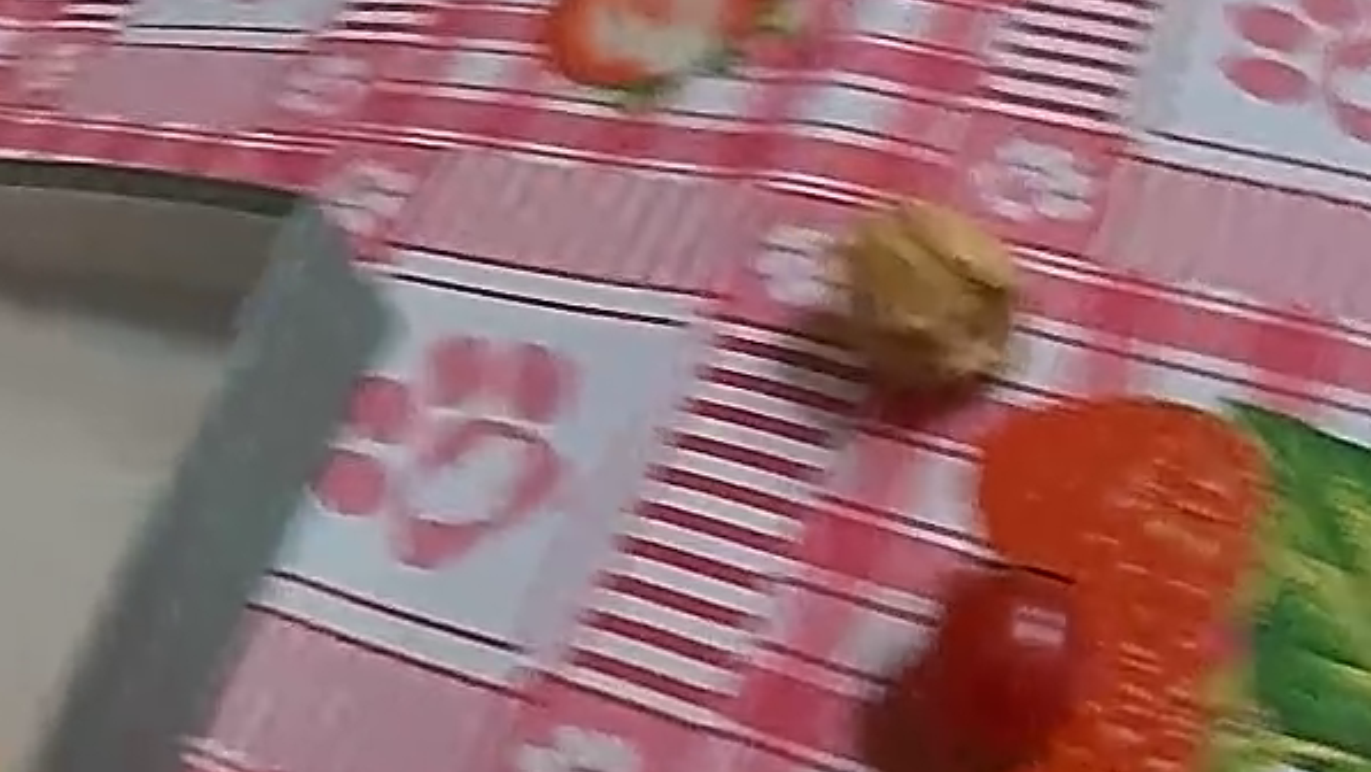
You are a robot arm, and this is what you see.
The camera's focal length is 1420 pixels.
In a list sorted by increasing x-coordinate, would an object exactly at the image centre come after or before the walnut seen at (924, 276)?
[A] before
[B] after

A

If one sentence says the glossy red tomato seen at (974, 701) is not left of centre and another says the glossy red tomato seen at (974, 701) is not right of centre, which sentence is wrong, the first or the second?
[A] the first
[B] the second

B

